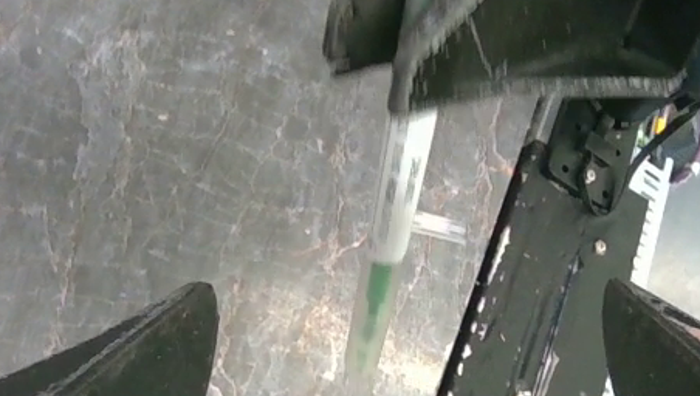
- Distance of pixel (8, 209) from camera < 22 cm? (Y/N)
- N
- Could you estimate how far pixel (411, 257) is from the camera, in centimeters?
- approximately 43.6 cm
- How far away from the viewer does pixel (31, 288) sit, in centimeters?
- approximately 35.8 cm
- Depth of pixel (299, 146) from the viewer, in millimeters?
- approximately 430 mm
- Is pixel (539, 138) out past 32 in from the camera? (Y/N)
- N
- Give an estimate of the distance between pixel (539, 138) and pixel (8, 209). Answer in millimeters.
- approximately 351 mm
